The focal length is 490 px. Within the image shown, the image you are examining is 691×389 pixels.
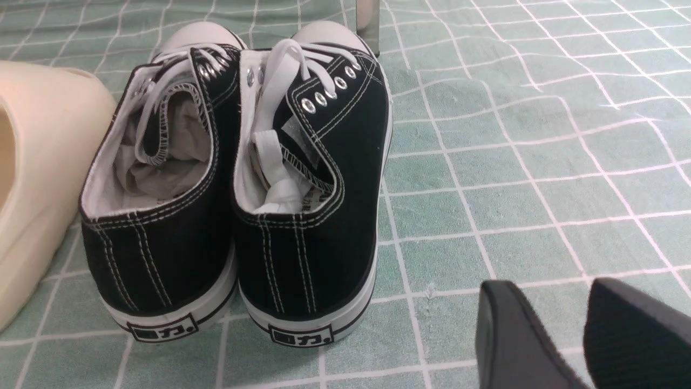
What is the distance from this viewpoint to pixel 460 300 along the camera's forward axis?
0.844ft

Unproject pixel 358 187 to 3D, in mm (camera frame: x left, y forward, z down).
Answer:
(-1, 246, -8)

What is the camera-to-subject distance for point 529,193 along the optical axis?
0.313 meters

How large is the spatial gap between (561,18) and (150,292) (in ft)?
1.479

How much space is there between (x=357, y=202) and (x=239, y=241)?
0.190 ft

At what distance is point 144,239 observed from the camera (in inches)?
8.01

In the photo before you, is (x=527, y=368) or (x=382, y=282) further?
(x=382, y=282)

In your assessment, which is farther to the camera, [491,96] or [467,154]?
[491,96]

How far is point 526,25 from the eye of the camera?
1.563 ft

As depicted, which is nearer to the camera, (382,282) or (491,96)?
(382,282)

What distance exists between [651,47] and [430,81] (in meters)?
0.202

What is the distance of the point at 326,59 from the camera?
317mm

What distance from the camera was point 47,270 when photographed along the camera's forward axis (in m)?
0.285

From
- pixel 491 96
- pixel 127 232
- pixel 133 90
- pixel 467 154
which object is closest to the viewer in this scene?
pixel 127 232

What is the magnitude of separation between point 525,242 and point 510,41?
24.6cm

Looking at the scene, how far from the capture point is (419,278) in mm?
269

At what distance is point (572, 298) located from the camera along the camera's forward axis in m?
0.255

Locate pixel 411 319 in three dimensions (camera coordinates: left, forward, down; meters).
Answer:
(-0.028, 0.251, 0.059)

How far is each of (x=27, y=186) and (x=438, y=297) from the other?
0.791 feet

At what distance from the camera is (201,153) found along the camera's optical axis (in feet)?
0.912

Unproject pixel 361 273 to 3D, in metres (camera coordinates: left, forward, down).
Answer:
(-0.003, 0.233, 0.034)

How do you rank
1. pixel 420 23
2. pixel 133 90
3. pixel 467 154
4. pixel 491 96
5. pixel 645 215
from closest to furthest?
pixel 133 90, pixel 645 215, pixel 467 154, pixel 491 96, pixel 420 23

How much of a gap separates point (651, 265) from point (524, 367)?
228mm
